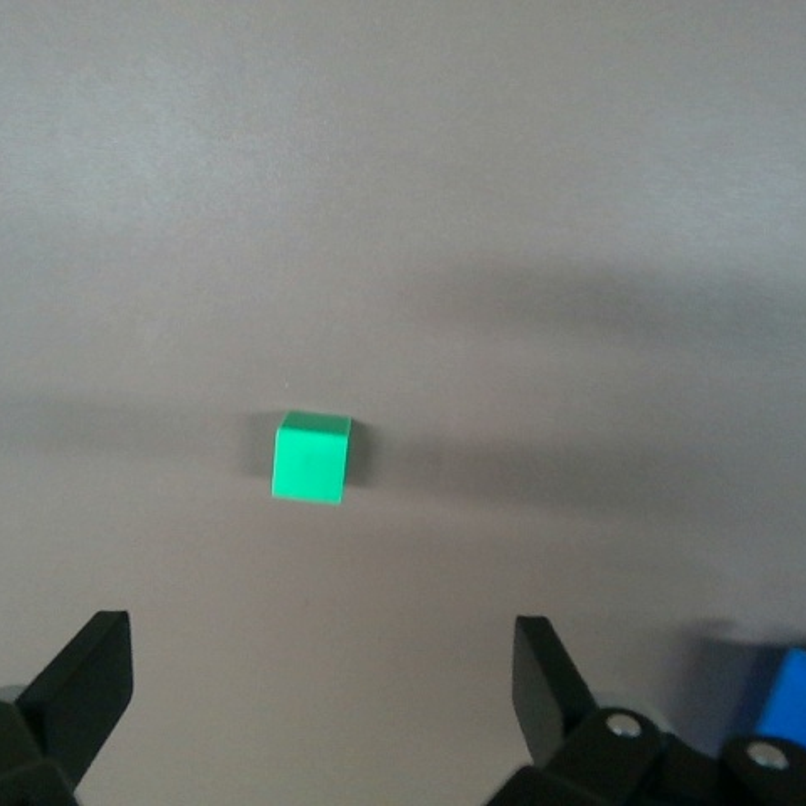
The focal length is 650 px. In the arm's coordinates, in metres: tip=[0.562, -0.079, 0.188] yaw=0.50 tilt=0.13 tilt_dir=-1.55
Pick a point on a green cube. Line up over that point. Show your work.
Green cube: at (313, 459)
Going straight down, the gripper lands at: (365, 455)
Error right in the picture: about -0.023 m
Error up in the picture: about 0.007 m
Picture right, in the arm's axes = (cos(yaw), sin(yaw)) = (cos(0.50), sin(0.50)) = (0.878, 0.479)
Picture up, in the arm's axes = (-sin(yaw), cos(yaw)) = (-0.479, 0.878)
Move = error right * picture right + error up * picture up = -0.023 * (0.878, 0.479) + 0.007 * (-0.479, 0.878) = (-0.024, -0.005) m
Target = tip + move = (0.562, -0.079) + (-0.024, -0.005) = (0.538, -0.084) m
Length of the move = sqrt((-0.024)^2 + (-0.005)^2) = 0.025 m
Lined up already (within 0.02 m)? 0.025 >= 0.02, so no
